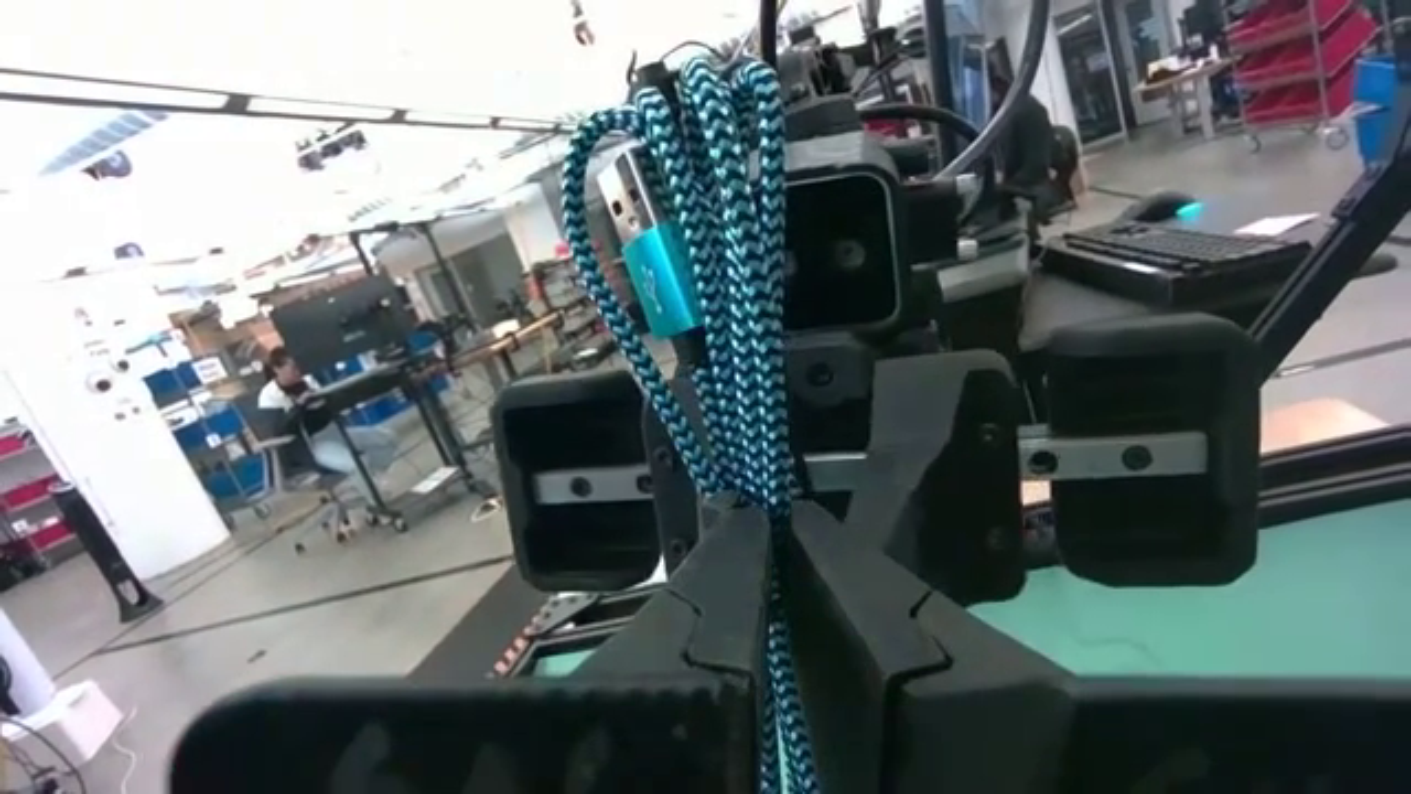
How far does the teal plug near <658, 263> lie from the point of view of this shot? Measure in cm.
10.5

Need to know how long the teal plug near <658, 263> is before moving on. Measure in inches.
1.1

